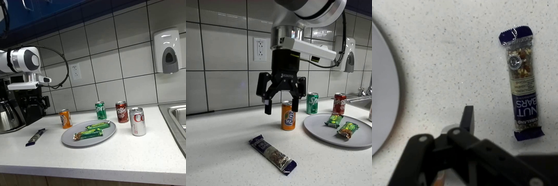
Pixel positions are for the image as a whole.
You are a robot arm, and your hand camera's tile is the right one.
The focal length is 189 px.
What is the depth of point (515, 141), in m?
0.300
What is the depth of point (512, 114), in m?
0.288
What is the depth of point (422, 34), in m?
0.244
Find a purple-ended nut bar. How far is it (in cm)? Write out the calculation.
Pixel: (523, 85)
Opposite edges: (514, 27), (532, 138)
Span in the image = sqrt((532 - 514)^2 + (138 - 27)^2) = 112 px
Actual span ≈ 16.1 cm
Distance from the camera = focal length * actual span / span in the image = 189 * 16.1 / 112 = 27.2 cm
